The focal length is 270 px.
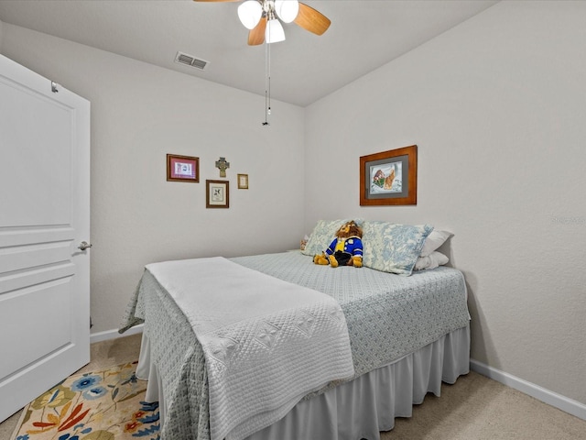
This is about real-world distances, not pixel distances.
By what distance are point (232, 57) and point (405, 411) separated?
3.03 metres

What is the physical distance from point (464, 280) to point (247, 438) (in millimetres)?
1820

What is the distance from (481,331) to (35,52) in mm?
4053

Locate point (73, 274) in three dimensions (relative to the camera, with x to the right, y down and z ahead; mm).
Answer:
(-1640, 407, 2057)

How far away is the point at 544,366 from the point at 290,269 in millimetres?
1733

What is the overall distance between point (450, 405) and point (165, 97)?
3.45 meters

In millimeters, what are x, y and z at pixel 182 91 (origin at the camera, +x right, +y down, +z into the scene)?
(-1141, -1330, 2844)

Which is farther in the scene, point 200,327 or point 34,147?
point 34,147

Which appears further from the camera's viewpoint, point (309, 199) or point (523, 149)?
point (309, 199)

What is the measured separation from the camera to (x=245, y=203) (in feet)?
10.8

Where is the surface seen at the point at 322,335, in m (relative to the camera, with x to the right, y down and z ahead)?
(0.13, 0.51, 1.21)

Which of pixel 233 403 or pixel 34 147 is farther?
pixel 34 147

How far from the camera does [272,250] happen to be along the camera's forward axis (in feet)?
11.5

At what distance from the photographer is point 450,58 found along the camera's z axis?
7.08 ft

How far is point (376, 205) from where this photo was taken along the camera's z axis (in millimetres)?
2766

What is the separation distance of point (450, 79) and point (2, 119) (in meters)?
3.04

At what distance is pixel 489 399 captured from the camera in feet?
5.76

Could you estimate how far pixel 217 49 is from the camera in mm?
2430

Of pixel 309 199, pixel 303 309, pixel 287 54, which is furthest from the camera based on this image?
pixel 309 199

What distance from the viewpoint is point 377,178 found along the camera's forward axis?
8.99 feet

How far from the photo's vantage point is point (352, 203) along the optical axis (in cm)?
304

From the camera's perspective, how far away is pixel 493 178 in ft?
6.35

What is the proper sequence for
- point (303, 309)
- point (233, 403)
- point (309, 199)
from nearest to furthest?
1. point (233, 403)
2. point (303, 309)
3. point (309, 199)
